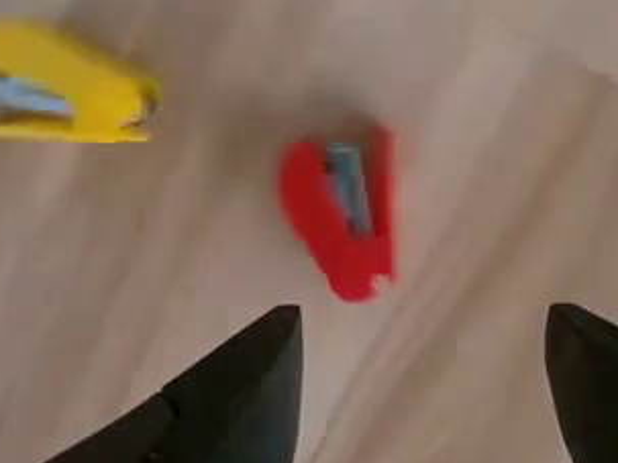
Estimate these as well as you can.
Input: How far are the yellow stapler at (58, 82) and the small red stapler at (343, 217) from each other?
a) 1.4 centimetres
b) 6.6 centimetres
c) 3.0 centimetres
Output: b
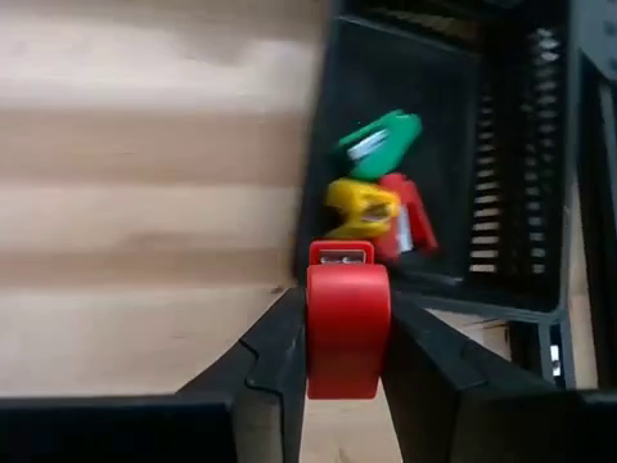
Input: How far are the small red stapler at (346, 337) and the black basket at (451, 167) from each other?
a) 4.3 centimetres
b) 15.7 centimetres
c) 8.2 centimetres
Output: b
